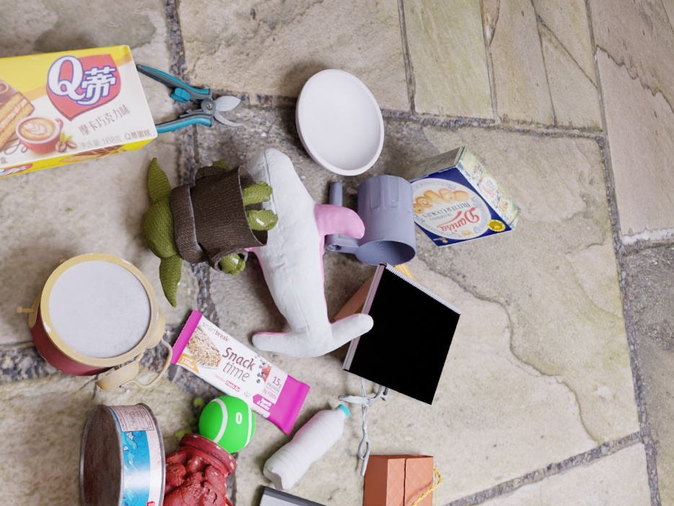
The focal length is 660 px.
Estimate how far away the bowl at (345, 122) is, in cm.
92.7
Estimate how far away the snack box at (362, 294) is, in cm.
94.0
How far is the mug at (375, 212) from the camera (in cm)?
91.9
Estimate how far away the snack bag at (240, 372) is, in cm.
81.6
